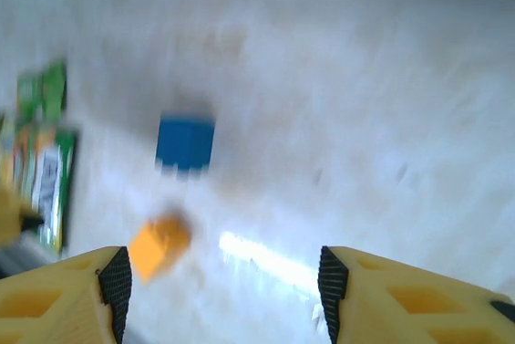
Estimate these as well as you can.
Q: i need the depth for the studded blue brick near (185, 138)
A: 27.0 cm
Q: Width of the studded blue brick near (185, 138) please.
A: 4.3 cm
